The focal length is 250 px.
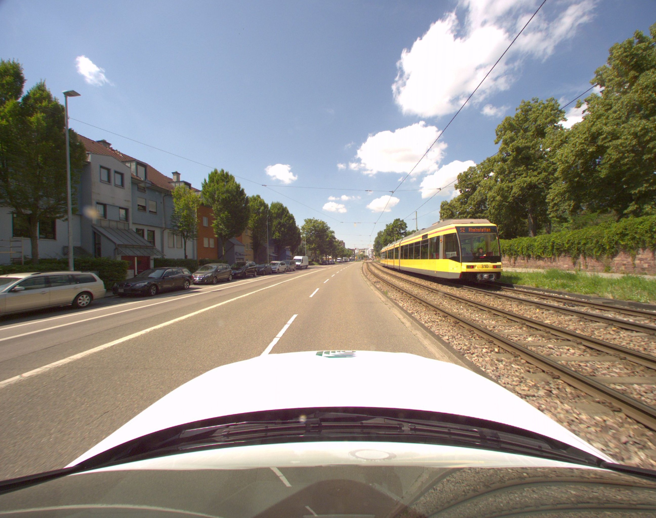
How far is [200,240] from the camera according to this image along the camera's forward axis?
3110 cm

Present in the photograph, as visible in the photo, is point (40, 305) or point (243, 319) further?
point (40, 305)

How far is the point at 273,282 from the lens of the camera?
17.7 meters

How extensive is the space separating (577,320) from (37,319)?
1563 cm

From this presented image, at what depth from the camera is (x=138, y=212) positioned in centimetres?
2161

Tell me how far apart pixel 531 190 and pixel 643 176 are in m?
10.5

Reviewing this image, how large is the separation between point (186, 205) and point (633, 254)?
31.4 metres

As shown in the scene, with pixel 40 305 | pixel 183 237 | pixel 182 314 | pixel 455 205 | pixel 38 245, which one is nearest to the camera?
pixel 182 314

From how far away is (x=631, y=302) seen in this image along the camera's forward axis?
6829 mm

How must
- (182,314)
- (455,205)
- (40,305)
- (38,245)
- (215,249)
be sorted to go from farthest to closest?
(455,205) → (215,249) → (38,245) → (40,305) → (182,314)

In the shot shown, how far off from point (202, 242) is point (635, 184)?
38827 mm

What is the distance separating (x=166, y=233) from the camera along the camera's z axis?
24.9 m

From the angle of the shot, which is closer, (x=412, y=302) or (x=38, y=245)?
(x=412, y=302)

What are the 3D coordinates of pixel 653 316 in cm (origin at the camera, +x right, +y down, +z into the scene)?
(751, 136, 573)

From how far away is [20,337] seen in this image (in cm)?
559

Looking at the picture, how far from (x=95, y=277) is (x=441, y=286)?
1627 centimetres

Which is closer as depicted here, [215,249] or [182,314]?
[182,314]

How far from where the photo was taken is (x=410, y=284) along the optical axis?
14.8 metres

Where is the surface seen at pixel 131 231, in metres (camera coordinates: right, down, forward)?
(-16.26, -2.06, 19.89)

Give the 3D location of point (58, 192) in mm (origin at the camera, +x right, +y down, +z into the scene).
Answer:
(-13643, -3216, 12212)

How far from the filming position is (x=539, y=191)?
80.4ft

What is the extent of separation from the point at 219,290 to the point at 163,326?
883 cm

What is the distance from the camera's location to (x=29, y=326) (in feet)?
22.5
